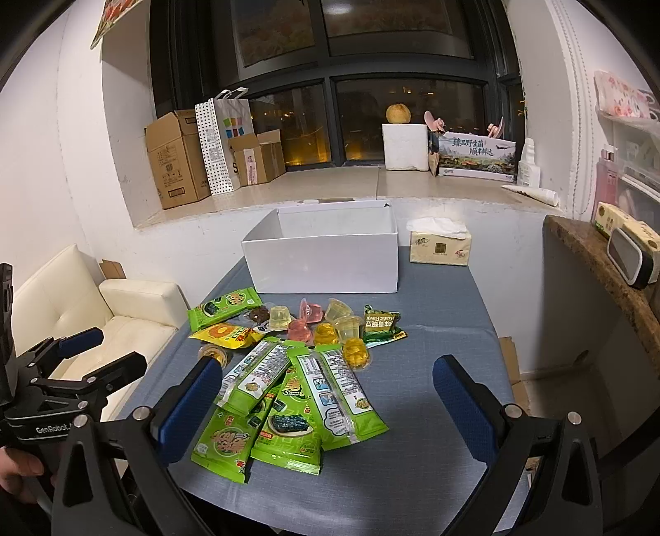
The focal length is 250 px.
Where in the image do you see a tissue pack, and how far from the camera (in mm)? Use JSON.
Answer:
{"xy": [439, 246], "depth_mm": 495}

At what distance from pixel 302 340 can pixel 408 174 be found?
0.689 m

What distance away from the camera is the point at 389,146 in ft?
2.609

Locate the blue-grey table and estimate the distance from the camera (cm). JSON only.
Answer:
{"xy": [425, 411], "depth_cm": 26.1}

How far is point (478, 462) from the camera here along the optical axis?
18.8 centimetres

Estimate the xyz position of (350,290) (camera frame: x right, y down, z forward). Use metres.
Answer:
(0.047, 0.011, 0.473)

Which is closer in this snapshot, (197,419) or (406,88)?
(197,419)

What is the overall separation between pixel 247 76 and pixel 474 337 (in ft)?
4.427

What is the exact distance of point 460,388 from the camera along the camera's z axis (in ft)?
0.264

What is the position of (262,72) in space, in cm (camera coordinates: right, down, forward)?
(-29.7, -99.6, 84.8)

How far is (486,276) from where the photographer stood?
1.957 ft

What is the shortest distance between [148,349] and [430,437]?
95.7 cm

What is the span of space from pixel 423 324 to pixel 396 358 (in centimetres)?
8.3

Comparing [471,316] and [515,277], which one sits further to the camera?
[515,277]

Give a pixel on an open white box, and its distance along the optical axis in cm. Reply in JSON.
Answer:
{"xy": [322, 259], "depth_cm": 44.3}

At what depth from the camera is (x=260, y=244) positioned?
445mm

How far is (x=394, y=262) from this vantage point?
0.424 m

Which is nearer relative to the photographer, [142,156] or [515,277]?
[515,277]

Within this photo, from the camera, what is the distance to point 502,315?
65.1 centimetres

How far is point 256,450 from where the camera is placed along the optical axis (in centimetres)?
23.0

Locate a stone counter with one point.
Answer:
(610, 264)
